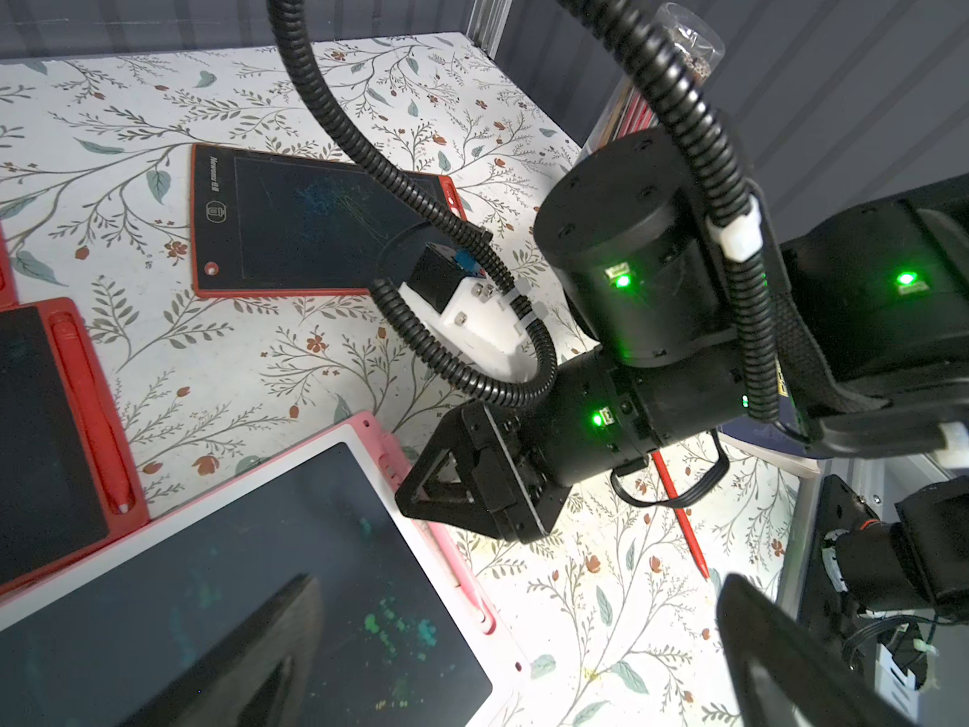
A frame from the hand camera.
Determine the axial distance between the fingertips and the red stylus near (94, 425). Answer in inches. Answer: I'd say 4.7 inches.
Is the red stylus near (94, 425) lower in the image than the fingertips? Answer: No.
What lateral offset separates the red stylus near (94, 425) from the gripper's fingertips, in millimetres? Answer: Roughly 227 millimetres to the left.
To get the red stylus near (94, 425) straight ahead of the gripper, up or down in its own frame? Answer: It's down in the gripper's frame.
